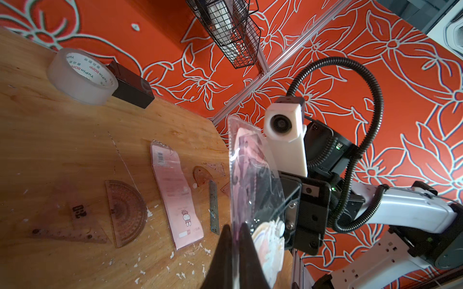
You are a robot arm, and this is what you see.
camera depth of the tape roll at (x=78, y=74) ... 287 millimetres
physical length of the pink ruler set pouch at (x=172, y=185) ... 221 millimetres
